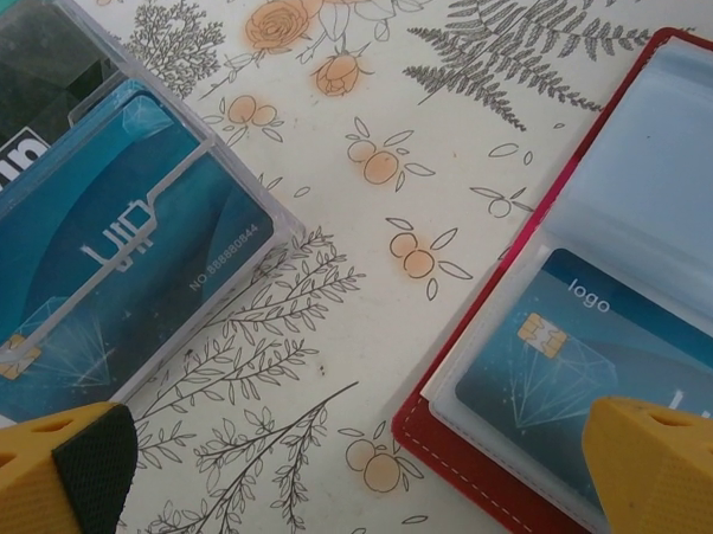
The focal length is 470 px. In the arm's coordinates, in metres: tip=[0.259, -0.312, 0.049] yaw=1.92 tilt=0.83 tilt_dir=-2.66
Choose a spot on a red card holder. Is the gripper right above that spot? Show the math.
Red card holder: pixel (512, 503)
Where the gripper would land: (381, 426)
Error right in the image ≈ 0.032 m
Error up in the image ≈ -0.019 m
Image right, in the arm's axes = (cos(yaw), sin(yaw)) = (cos(1.92), sin(1.92)) = (-0.342, 0.940)
Image up, in the arm's axes = (-sin(yaw), cos(yaw)) = (-0.940, -0.342)
Move = error right × image right + error up × image up = 0.032 × (-0.342, 0.940) + (-0.019) × (-0.940, -0.342) = (0.007, 0.037) m
Goal = tip + move = (0.259, -0.312) + (0.007, 0.037) = (0.266, -0.275) m
Length of the move = √(0.007² + 0.037²) = 0.038 m
Lined up (within 0.02 m)? 0.038 ≥ 0.02, so no
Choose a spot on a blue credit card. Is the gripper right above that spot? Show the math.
Blue credit card: pixel (580, 339)
Where the gripper would land: (381, 426)
Error right in the image ≈ 0.055 m
Error up in the image ≈ 0.022 m
Image right, in the arm's axes = (cos(yaw), sin(yaw)) = (cos(1.92), sin(1.92)) = (-0.342, 0.940)
Image up, in the arm's axes = (-sin(yaw), cos(yaw)) = (-0.940, -0.342)
Move = error right × image right + error up × image up = 0.055 × (-0.342, 0.940) + 0.022 × (-0.940, -0.342) = (-0.039, 0.044) m
Goal = tip + move = (0.259, -0.312) + (-0.039, 0.044) = (0.220, -0.268) m
Length of the move = √((-0.039)² + 0.044²) = 0.059 m
Lined up (within 0.02 m)? 0.059 ≥ 0.02, so no
